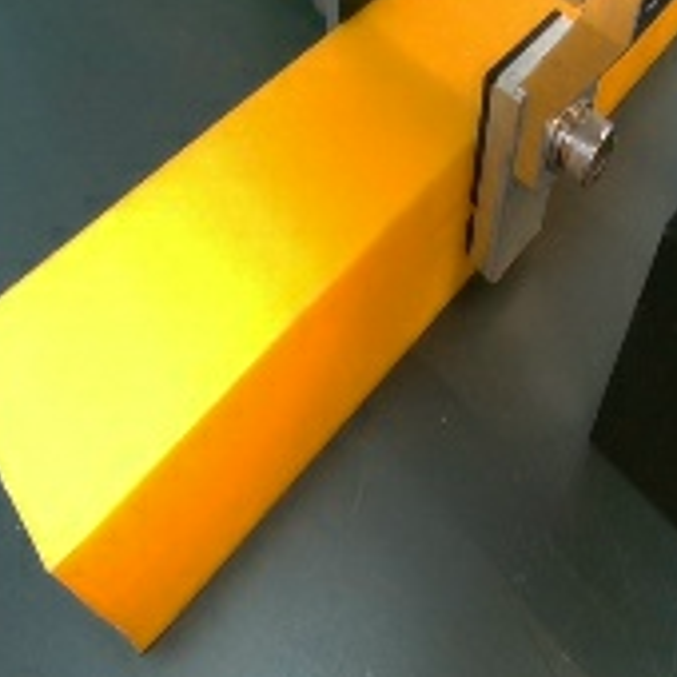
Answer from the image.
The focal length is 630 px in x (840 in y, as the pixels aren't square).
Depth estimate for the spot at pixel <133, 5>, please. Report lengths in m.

About 0.206 m

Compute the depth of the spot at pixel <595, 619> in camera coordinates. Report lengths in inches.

About 4.4 in

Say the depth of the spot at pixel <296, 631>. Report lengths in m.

About 0.116 m

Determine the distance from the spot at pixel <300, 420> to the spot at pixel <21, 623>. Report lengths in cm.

About 5.9 cm

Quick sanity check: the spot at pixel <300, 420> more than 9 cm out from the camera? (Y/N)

Y

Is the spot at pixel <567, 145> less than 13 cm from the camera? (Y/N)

Y

